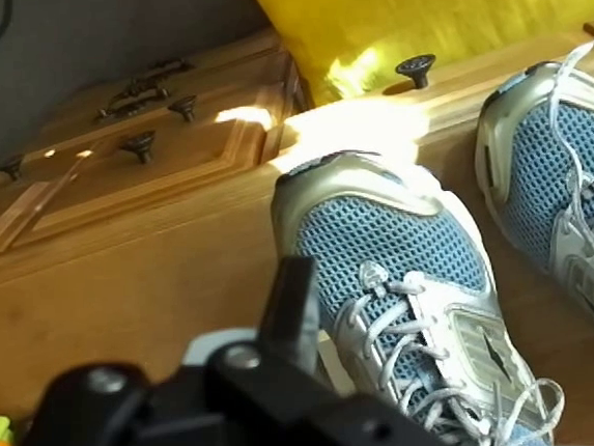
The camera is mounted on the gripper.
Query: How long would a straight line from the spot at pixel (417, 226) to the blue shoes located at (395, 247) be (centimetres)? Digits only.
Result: 1.6
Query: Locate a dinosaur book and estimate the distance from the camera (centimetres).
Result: Dinosaur book not visible
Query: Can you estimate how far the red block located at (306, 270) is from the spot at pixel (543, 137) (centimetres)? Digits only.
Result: No red block in view
